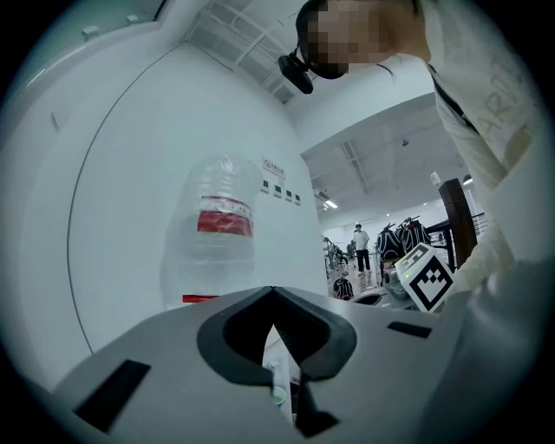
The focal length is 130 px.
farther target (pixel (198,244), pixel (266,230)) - pixel (266,230)
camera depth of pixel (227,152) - 68.5 centimetres
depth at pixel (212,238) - 33.6 centimetres
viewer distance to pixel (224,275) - 34.8 centimetres
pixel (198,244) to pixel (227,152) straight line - 58.9 centimetres
